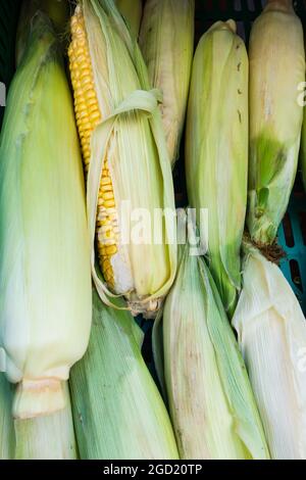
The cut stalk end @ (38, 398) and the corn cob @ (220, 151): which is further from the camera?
the corn cob
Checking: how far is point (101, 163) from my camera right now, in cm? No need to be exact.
roughly 57 centimeters
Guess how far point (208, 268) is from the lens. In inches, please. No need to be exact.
roughly 24 inches
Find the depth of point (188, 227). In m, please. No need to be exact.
roughly 0.63 meters
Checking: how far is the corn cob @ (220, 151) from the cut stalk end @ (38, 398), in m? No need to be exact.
roughly 0.25 meters
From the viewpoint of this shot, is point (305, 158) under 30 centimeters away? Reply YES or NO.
NO
